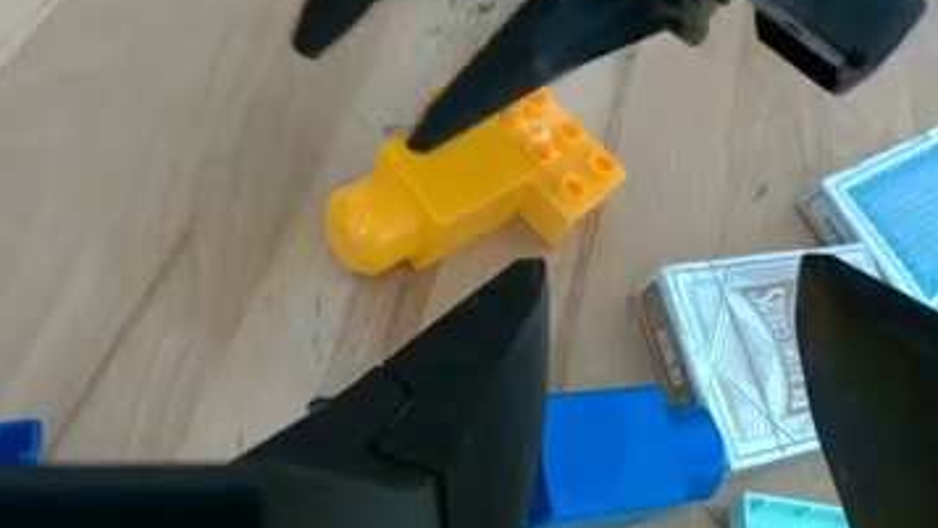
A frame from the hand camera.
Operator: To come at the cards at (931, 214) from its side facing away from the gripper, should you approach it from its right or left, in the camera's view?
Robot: Right.
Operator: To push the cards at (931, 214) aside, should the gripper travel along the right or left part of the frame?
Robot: Right.
